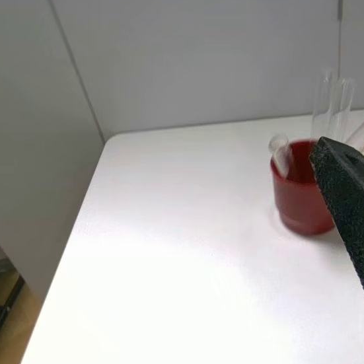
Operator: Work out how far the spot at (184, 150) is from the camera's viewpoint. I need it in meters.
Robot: 0.716
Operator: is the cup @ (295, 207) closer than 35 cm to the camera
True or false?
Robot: false
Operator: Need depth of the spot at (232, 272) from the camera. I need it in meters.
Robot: 0.530
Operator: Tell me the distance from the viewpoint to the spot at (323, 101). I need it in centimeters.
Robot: 69.8
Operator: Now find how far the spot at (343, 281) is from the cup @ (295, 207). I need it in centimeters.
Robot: 9.1
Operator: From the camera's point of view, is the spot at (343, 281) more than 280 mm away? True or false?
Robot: true
